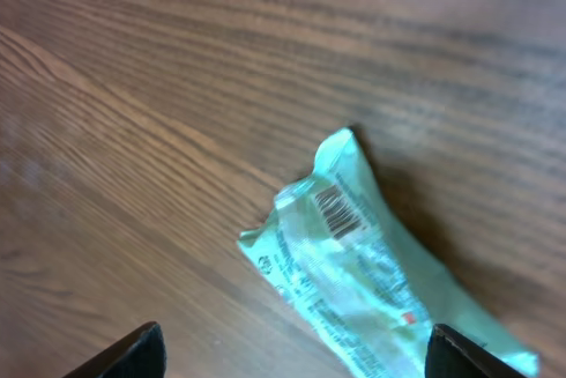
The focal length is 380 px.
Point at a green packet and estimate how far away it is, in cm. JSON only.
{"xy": [364, 283], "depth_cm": 15.7}
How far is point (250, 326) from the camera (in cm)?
23.1
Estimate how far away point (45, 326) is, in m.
0.314
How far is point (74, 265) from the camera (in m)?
0.281
